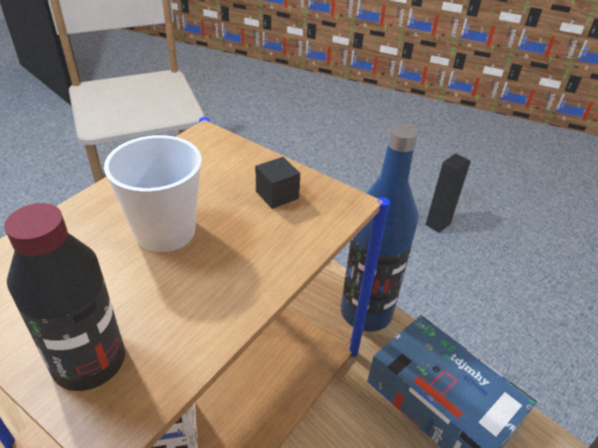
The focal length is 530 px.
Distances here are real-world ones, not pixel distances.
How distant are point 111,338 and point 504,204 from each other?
2211 millimetres

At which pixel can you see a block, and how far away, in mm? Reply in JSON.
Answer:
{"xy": [277, 182], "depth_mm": 493}

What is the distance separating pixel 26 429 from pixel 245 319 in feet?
1.194

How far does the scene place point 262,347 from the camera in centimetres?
69.3

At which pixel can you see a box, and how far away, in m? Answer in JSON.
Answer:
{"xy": [448, 389], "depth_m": 0.604}

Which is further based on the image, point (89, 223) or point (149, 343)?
point (89, 223)

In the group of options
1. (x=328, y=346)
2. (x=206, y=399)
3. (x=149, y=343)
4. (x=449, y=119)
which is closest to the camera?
(x=149, y=343)

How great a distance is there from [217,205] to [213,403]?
0.264 m

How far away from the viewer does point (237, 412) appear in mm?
624

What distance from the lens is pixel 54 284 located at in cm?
29.5

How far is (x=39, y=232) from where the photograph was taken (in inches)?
11.05

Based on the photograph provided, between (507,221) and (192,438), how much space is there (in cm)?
195.9

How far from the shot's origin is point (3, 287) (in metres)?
0.423

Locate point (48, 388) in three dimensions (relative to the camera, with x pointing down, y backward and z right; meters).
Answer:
(0.114, -0.359, -0.173)

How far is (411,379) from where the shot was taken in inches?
24.08

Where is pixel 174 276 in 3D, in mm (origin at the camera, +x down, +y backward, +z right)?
(44, -440, -105)

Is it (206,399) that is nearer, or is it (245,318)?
(245,318)

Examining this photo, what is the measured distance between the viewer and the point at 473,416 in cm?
58.1

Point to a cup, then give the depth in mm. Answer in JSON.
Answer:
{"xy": [157, 207], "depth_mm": 416}

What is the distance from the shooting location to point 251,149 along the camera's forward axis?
1.917ft

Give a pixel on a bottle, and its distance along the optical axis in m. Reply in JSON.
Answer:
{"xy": [63, 299], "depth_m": 0.299}
